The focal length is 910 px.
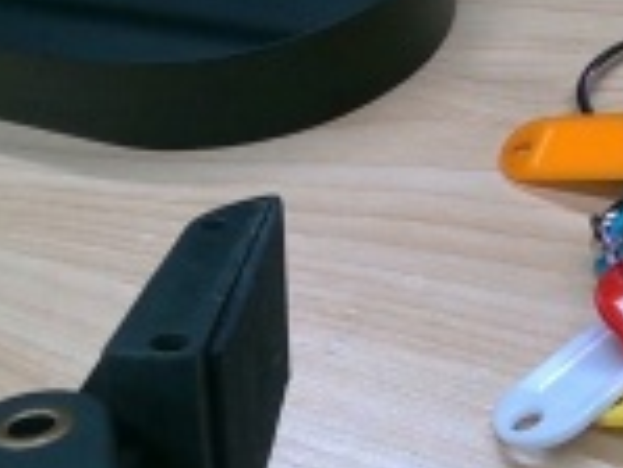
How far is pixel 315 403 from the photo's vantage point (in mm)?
194

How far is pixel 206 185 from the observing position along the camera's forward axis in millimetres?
257

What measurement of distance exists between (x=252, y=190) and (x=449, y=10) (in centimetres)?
9.5

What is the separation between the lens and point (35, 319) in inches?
9.02

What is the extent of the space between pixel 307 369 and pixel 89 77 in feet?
0.373

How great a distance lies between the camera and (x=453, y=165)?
0.804ft

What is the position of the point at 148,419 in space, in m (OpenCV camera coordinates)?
(-0.013, 0.015, 0.074)

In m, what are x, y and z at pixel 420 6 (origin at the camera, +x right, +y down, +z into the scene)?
(0.033, -0.069, 0.273)

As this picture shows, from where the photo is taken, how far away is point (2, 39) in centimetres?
34.7

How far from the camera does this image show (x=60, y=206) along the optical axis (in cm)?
26.1

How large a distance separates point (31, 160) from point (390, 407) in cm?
14.7

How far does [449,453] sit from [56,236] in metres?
0.127

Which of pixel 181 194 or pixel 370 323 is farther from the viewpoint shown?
pixel 181 194

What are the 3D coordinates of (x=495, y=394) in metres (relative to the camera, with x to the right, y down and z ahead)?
(0.039, 0.034, 0.187)

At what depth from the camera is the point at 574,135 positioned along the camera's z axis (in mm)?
228

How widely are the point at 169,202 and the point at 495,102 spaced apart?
0.321 feet

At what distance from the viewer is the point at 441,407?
18.7cm

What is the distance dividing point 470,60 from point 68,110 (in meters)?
0.123

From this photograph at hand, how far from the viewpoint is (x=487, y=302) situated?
206 millimetres
